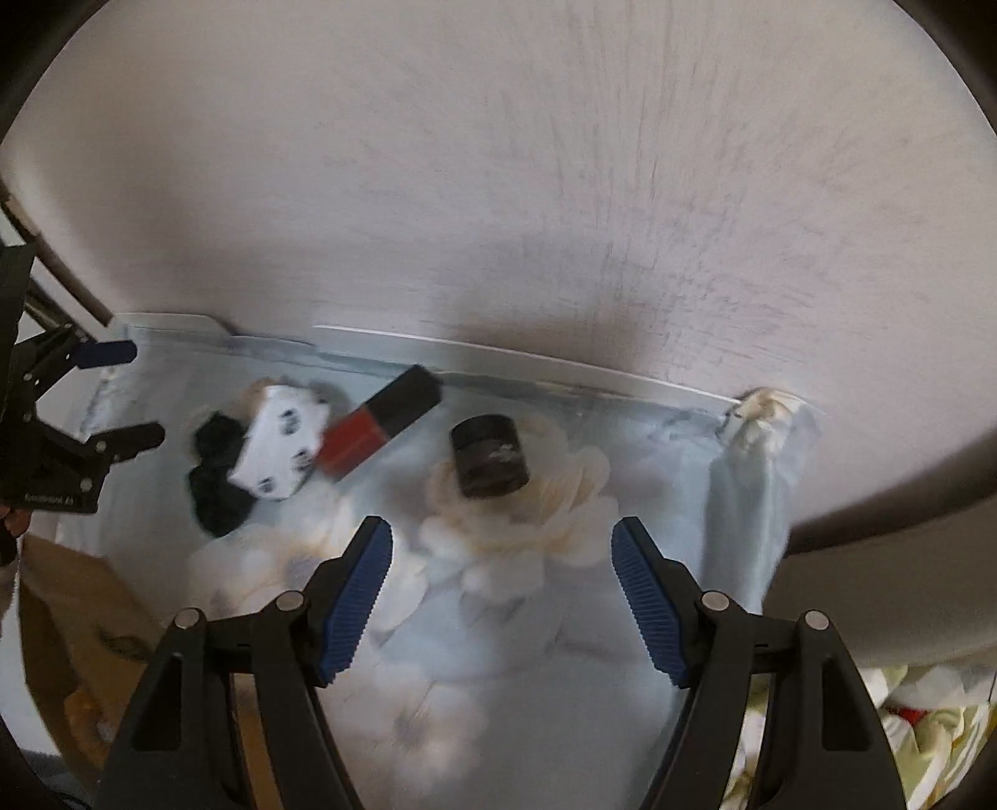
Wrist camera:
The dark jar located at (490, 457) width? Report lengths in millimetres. ~33 millimetres
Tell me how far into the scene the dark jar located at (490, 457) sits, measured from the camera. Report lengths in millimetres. ~176 millimetres
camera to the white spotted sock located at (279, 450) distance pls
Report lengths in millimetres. ~181 millimetres
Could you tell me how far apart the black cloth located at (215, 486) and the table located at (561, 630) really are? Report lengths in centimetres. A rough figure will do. ~21 centimetres
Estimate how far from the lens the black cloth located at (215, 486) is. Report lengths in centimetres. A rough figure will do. ~19 centimetres
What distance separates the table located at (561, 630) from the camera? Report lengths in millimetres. ~166 millimetres
